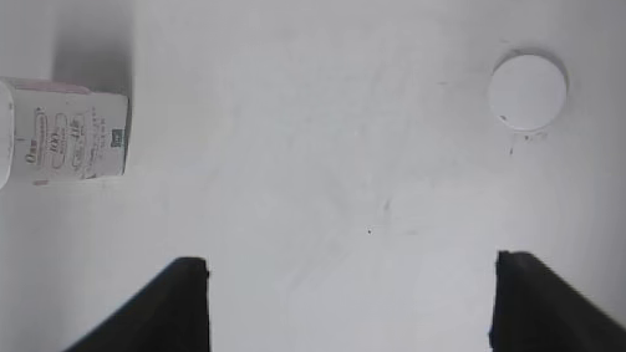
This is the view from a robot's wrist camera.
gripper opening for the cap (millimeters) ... 42
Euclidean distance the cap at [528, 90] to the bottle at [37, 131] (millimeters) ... 256
